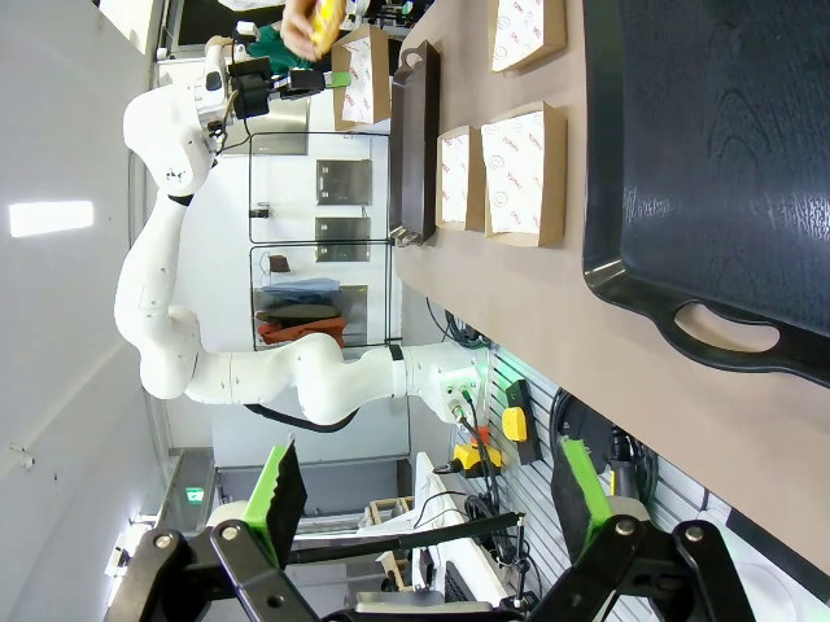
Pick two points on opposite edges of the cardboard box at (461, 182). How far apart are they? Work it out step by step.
Physical size ≈ 14.9 cm
Edges: (461, 127), (461, 230)
Apparent size = 230 − 127 = 103 px
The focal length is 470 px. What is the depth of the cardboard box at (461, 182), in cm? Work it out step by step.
Distance from the camera = focal length × physical size / apparent size = 470 × 14.9 / 103 = 68.0 cm
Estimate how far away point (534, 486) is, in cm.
78.8
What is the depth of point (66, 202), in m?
2.285
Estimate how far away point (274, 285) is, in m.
4.181
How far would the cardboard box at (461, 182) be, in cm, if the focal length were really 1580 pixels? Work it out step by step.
Distance from the camera = focal length × physical size / apparent size = 1580 × 14.9 / 103 = 228.6 cm
